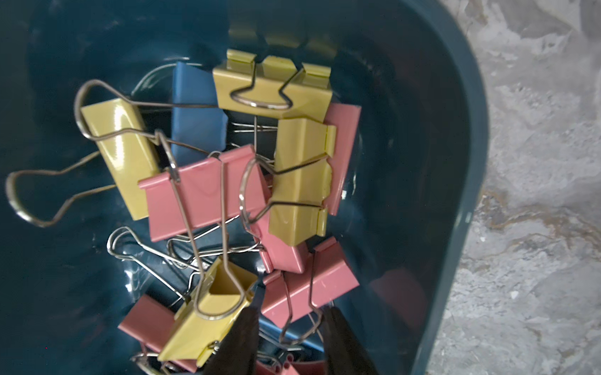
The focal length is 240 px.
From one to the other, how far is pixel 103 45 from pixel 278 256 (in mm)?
117

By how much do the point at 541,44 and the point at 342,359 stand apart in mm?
171

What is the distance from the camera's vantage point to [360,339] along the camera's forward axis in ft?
0.405

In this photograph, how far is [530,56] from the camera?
0.127 metres

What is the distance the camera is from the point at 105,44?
3.84 inches

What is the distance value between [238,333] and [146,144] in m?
0.081

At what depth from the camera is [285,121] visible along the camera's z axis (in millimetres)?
100

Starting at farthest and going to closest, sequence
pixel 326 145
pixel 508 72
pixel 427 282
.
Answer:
pixel 508 72 → pixel 326 145 → pixel 427 282

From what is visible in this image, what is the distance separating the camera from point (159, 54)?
0.113m

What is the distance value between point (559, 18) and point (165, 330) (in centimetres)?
26.2

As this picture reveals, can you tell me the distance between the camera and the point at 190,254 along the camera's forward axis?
0.142 metres

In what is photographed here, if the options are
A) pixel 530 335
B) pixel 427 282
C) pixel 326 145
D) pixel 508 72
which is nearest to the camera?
pixel 427 282

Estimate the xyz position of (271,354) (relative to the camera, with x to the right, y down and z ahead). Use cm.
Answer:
(-1.8, 9.3, 14.3)

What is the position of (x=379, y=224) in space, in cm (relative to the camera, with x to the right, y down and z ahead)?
(3.8, 1.7, 11.7)

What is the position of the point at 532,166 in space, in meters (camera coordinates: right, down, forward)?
(0.134, -0.012, 0.142)

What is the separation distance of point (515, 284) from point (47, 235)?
0.260 m

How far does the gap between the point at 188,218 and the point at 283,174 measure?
4.3cm

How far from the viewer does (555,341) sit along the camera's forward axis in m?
0.173

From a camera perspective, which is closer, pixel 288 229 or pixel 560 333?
pixel 288 229

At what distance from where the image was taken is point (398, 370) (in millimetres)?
95

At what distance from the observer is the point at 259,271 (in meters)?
0.144

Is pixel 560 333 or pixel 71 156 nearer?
pixel 71 156
